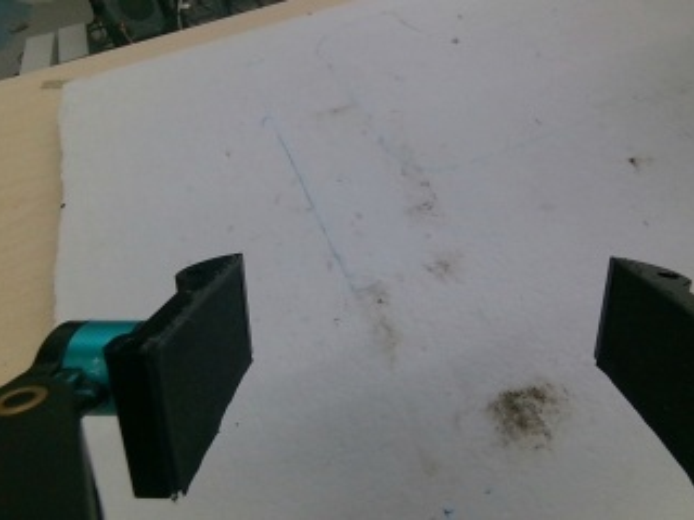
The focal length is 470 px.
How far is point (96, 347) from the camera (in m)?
0.08
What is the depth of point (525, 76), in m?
0.31
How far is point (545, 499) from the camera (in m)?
0.16
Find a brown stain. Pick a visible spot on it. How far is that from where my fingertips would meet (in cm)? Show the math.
Where the fingertips would meet: at (417, 291), depth ≈ 11.4 cm
Brown stain: at (525, 408), depth ≈ 18.2 cm
Ahead = object depth − fingertip depth = 18.2 − 11.4 = 6.8 cm
Right of the fingertips ≈ 4.8 cm
Down from the fingertips ≈ 5.0 cm
Distance = √(ahead² + right² + down²) = √(6.8² + 4.8² + 5.0²) = 9.7 cm
